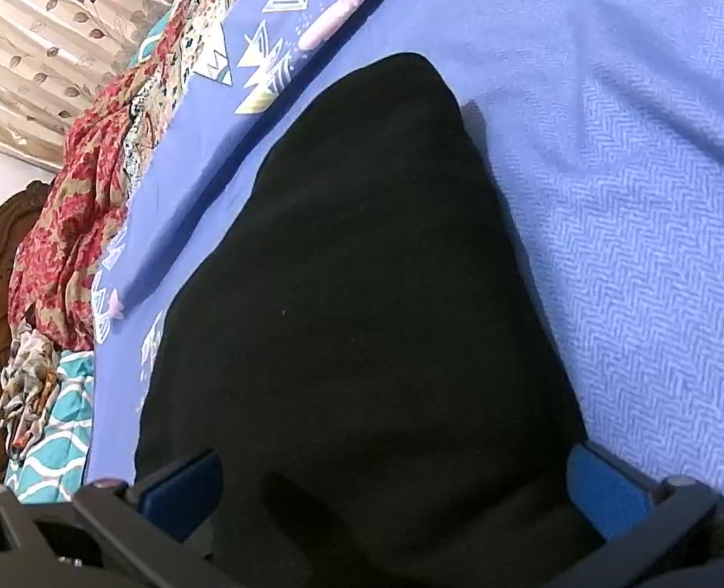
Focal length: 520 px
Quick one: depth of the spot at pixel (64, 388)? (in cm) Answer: 88.3 centimetres or so.
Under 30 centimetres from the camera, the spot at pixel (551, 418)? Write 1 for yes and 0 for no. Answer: 1
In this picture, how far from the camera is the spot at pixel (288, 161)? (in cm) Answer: Close to 20.2 centimetres.
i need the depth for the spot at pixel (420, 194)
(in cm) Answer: 15.6 centimetres or so.
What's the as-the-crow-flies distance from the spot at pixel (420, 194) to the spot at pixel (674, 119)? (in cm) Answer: Somewhere around 8.3 centimetres.
